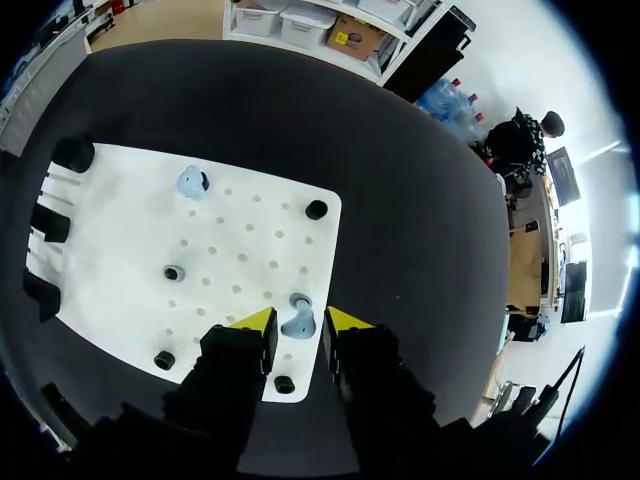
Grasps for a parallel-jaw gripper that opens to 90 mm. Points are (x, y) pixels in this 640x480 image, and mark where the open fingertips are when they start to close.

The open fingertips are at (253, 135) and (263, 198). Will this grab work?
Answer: No

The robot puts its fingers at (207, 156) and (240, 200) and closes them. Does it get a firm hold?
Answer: No

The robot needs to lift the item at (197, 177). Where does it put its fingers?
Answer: [[173, 211], [223, 178]]

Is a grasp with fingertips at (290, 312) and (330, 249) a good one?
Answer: No

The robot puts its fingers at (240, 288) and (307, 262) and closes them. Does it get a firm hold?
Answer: No

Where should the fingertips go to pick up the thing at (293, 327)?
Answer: [[274, 292], [316, 330]]

